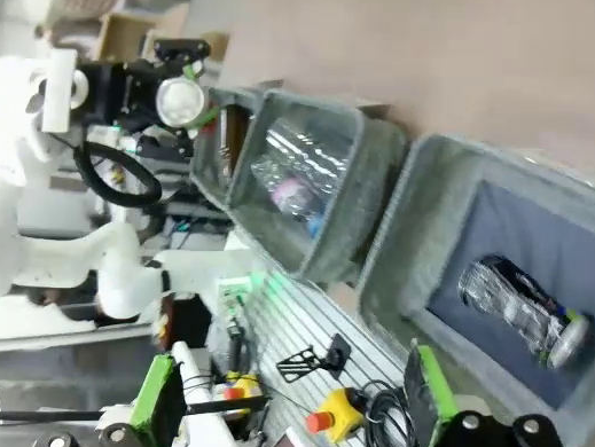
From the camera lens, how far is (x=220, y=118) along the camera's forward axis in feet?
3.079

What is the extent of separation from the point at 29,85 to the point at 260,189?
0.443m

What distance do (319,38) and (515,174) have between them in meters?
0.465

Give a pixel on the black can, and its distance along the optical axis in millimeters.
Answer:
[523,310], 321 millimeters

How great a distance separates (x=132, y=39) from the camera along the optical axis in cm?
233.4

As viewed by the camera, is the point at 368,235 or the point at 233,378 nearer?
the point at 368,235

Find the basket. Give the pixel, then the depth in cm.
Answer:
[420,213], 44.3 cm

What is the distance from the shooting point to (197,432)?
3.489 ft

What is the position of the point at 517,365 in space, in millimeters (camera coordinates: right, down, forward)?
(221, 137, 358)

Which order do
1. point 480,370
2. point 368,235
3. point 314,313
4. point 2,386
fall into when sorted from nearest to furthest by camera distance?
point 480,370 < point 368,235 < point 314,313 < point 2,386

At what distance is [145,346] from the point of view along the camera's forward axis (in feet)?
12.209

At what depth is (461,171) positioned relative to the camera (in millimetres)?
425

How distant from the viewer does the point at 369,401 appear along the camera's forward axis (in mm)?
701

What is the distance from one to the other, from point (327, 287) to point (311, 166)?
0.647ft

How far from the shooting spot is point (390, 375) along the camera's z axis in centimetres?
67.6

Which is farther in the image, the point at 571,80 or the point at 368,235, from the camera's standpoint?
the point at 368,235

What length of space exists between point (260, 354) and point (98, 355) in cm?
305.8

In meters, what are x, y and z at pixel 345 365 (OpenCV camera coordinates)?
(0.095, 0.274, 0.774)

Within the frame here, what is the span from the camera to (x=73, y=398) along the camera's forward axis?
2.912 m
